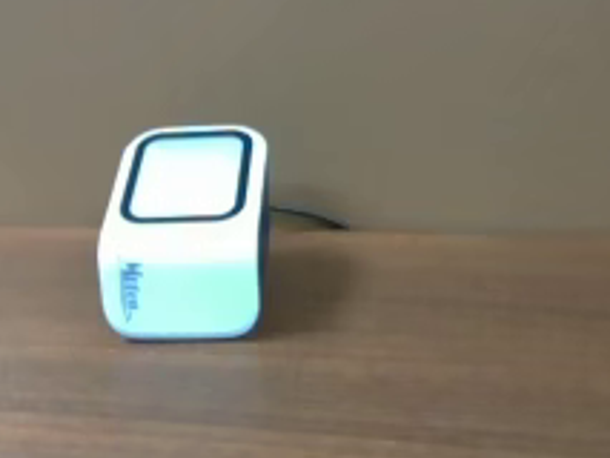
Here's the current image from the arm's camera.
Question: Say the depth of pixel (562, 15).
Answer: 56.4 cm

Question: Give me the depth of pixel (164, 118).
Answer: 64.3 cm

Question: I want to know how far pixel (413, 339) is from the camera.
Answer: 50.7 cm

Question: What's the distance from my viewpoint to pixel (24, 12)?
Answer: 62.8 cm

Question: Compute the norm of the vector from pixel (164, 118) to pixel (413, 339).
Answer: 24.7 cm

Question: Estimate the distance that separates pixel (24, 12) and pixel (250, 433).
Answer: 34.9 cm

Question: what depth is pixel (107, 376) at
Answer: 49.2 cm

